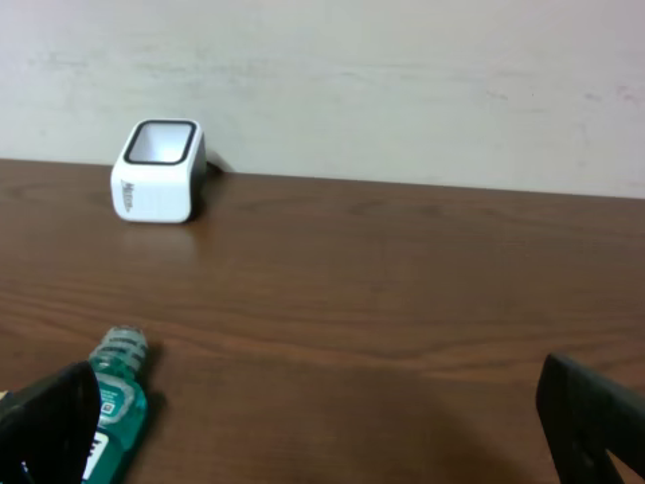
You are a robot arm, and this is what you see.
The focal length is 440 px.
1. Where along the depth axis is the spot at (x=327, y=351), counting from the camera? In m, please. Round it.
I'd estimate 0.33 metres.
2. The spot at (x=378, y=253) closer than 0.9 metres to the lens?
Yes.
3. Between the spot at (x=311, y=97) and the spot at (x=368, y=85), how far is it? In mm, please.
approx 73 millimetres
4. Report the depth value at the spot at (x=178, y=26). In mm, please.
Depth: 516 millimetres.
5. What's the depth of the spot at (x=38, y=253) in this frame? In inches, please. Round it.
Close to 17 inches.
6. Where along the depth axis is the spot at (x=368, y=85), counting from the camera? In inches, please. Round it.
The camera is 21 inches from the spot at (x=368, y=85).
